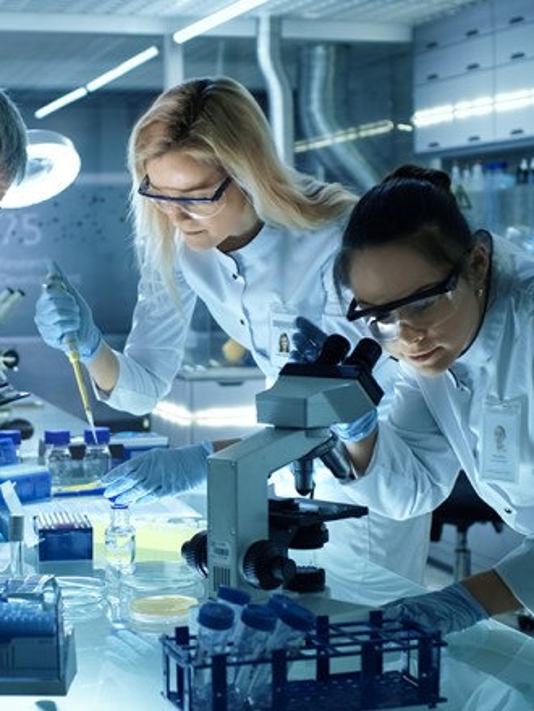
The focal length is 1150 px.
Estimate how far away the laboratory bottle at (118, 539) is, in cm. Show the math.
Edge pixels: (120, 504), (120, 576)
Physical size ≈ 13.1 cm
Size in pixels = 576 − 504 = 72 px
Distance = focal length × physical size ÷ size in pixels = 1150 × 13.1 ÷ 72 = 209.2 cm
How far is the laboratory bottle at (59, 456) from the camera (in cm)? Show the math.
Edge pixels: (55, 429), (55, 490)
Physical size ≈ 15.7 cm
Size in pixels = 490 − 429 = 61 px
Distance = focal length × physical size ÷ size in pixels = 1150 × 15.7 ÷ 61 = 296.0 cm
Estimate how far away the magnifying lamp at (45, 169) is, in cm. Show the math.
Edge pixels: (50, 130), (20, 208)
Physical size ≈ 22.4 cm
Size in pixels = √((50 − 20)² + (208 − 130)²) = 84 px
Distance = focal length × physical size ÷ size in pixels = 1150 × 22.4 ÷ 84 = 306.7 cm
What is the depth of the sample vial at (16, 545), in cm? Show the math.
Edge pixels: (17, 514), (15, 577)
Physical size ≈ 11.4 cm
Size in pixels = √((17 − 15)² + (577 − 514)²) = 63 px
Distance = focal length × physical size ÷ size in pixels = 1150 × 11.4 ÷ 63 = 208.1 cm
